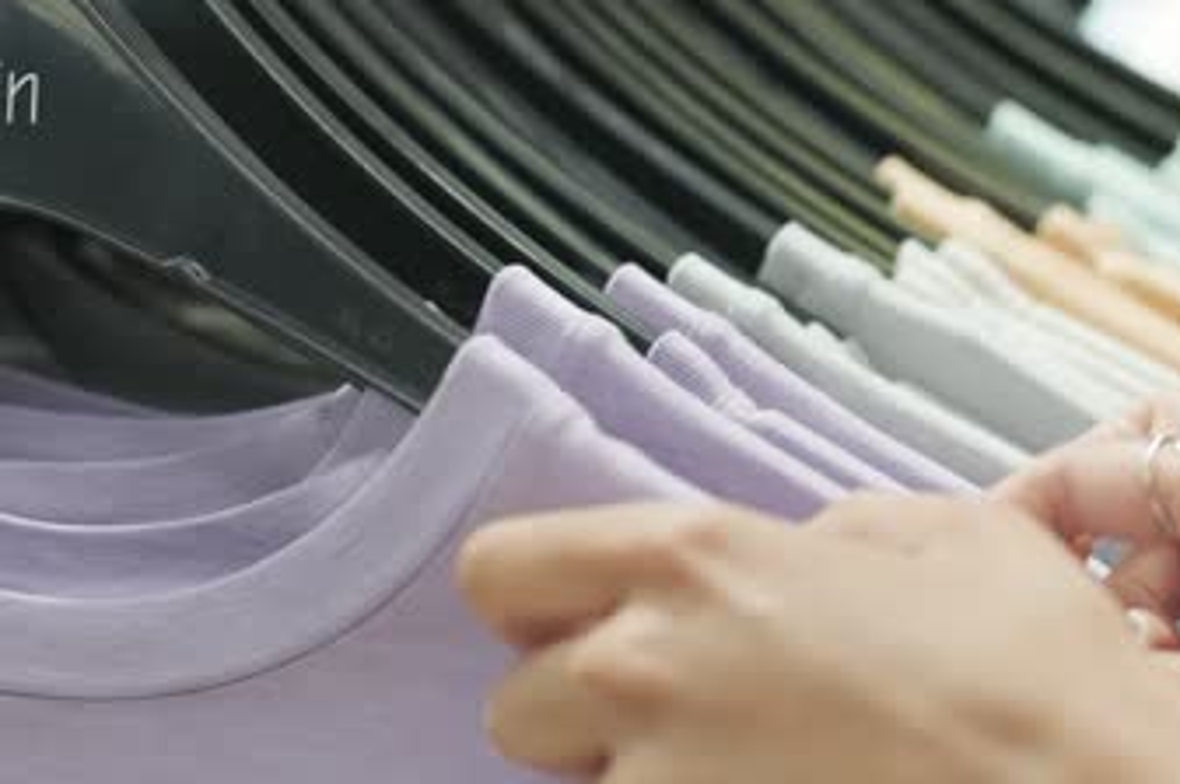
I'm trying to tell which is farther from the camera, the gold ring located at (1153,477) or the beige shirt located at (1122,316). beige shirt
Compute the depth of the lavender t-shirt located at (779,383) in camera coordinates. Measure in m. 0.745
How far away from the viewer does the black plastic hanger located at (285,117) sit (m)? 0.776
